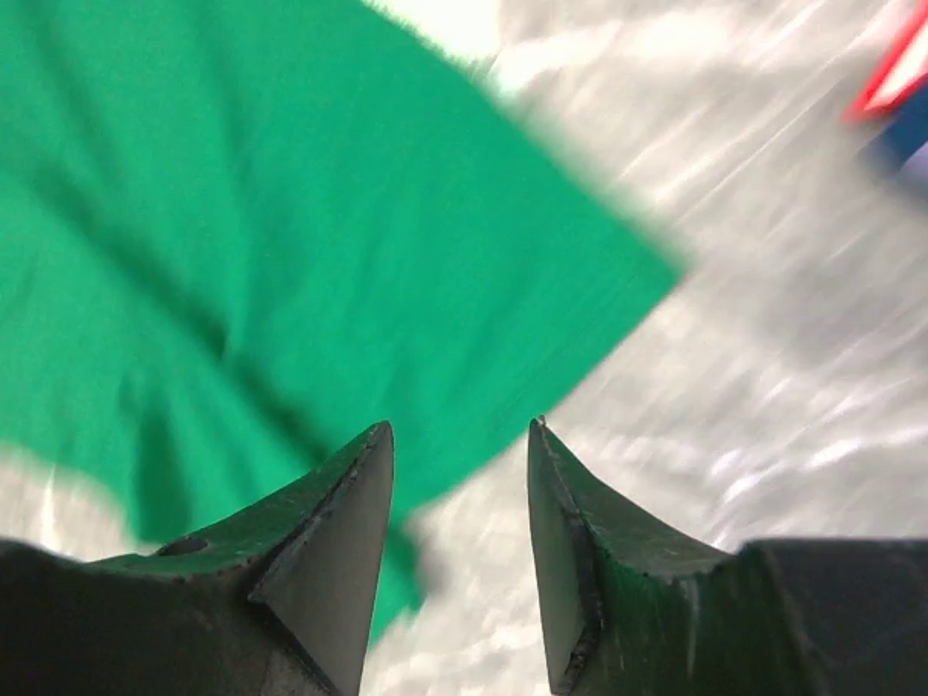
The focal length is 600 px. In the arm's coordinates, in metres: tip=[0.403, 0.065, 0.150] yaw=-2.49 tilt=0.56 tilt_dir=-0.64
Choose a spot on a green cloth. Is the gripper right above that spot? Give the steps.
Green cloth: at (272, 237)
Where the gripper would land: (522, 304)
Error right in the picture ≈ -0.121 m
Error up in the picture ≈ 0.029 m
Picture right, in the arm's axes = (cos(yaw), sin(yaw)) = (cos(-2.49), sin(-2.49)) = (-0.795, -0.606)
Picture up, in the arm's axes = (-sin(yaw), cos(yaw)) = (0.606, -0.795)
Move = error right × picture right + error up × picture up = -0.121 × (-0.795, -0.606) + 0.029 × (0.606, -0.795) = (0.114, 0.050) m
Target = tip + move = (0.403, 0.065) + (0.114, 0.050) = (0.517, 0.115) m
Distance to move = √(0.114² + 0.050²) = 0.124 m
Lined up (within 0.02 m)? 0.124 ≥ 0.02, so no
